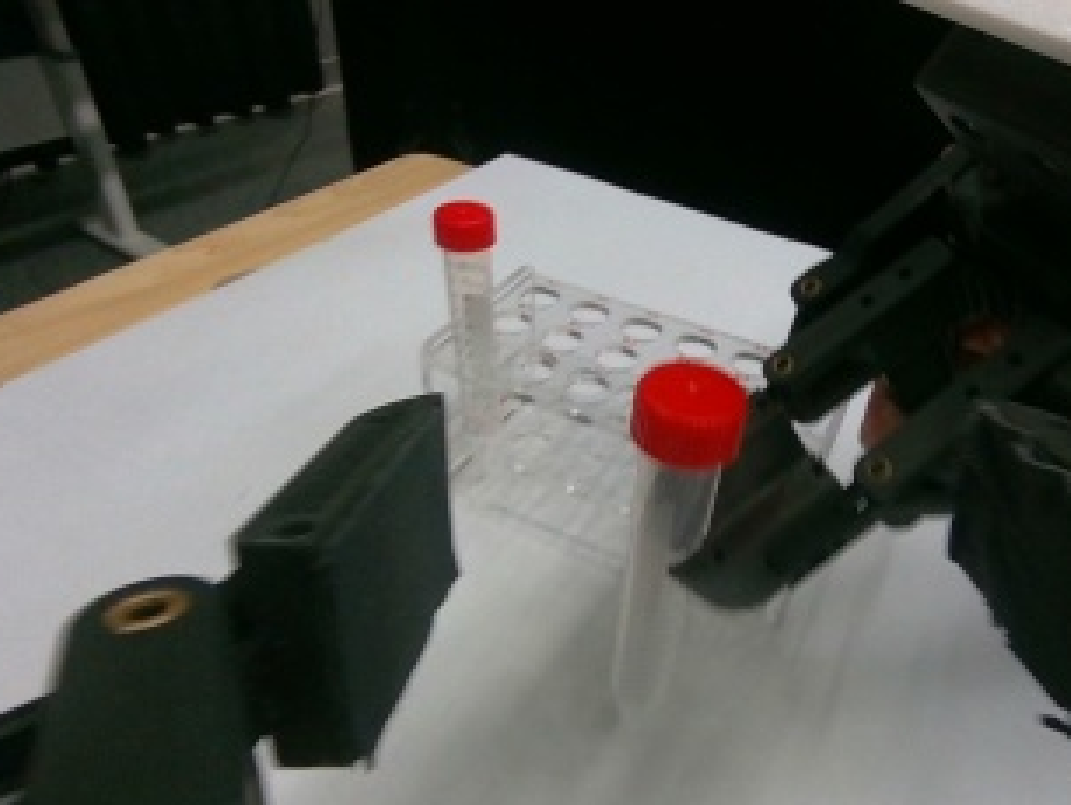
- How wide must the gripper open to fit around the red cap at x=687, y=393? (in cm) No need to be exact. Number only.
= 2
